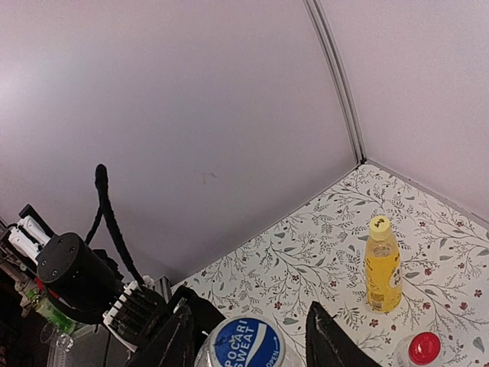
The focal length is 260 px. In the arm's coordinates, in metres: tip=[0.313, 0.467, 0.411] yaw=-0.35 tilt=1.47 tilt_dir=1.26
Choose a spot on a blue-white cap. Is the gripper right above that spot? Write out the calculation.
Blue-white cap: pixel (243, 342)
Where the gripper would land: (249, 315)
Error right in the image ~ -0.003 m
Error up in the image ~ -0.011 m
Image right, in the arm's axes = (cos(yaw), sin(yaw)) = (cos(-0.35), sin(-0.35)) = (0.939, -0.343)
Image up, in the arm's axes = (-sin(yaw), cos(yaw)) = (0.343, 0.939)
Move = error right * image right + error up * image up = -0.003 * (0.939, -0.343) + (-0.011) * (0.343, 0.939) = (-0.007, -0.009) m
Target = tip + move = (0.313, 0.467) + (-0.007, -0.009) = (0.306, 0.458) m
Length of the move = sqrt((-0.007)**2 + (-0.009)**2) = 0.011 m
Lined up (within 0.02 m)? 0.011 < 0.02, so yes
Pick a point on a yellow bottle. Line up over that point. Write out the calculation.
Yellow bottle: pixel (383, 256)
Where the gripper would land: (249, 315)
Error right in the image ~ 0.106 m
Error up in the image ~ 0.162 m
Image right, in the arm's axes = (cos(yaw), sin(yaw)) = (cos(-0.35), sin(-0.35)) = (0.939, -0.343)
Image up, in the arm's axes = (-sin(yaw), cos(yaw)) = (0.343, 0.939)
Move = error right * image right + error up * image up = 0.106 * (0.939, -0.343) + 0.162 * (0.343, 0.939) = (0.155, 0.116) m
Target = tip + move = (0.313, 0.467) + (0.155, 0.116) = (0.468, 0.583) m
Length of the move = sqrt(0.155**2 + 0.116**2) = 0.194 m
Lined up already (within 0.02 m)? 0.194 >= 0.02, so no
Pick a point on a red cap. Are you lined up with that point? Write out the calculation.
Red cap: pixel (425, 347)
Where the gripper would land: (249, 315)
Error right in the image ~ 0.097 m
Error up in the image ~ 0.008 m (as if seen from straight overhead; perspective puts the point's pixel below the landing spot)
Image right, in the arm's axes = (cos(yaw), sin(yaw)) = (cos(-0.35), sin(-0.35)) = (0.939, -0.343)
Image up, in the arm's axes = (-sin(yaw), cos(yaw)) = (0.343, 0.939)
Move = error right * image right + error up * image up = 0.097 * (0.939, -0.343) + 0.008 * (0.343, 0.939) = (0.094, -0.026) m
Target = tip + move = (0.313, 0.467) + (0.094, -0.026) = (0.407, 0.441) m
Length of the move = sqrt(0.094**2 + (-0.026)**2) = 0.098 m
Lined up (within 0.02 m)? 0.098 >= 0.02, so no
